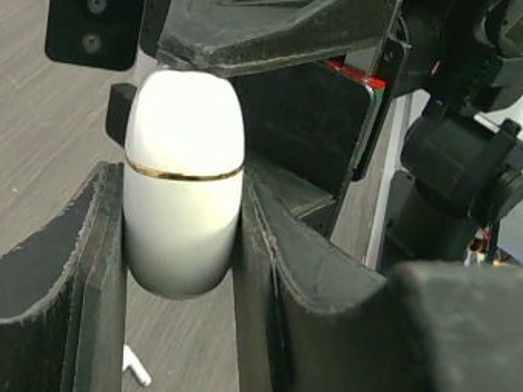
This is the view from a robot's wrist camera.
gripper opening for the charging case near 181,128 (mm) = 22
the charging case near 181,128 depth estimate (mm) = 110
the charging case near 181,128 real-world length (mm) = 44
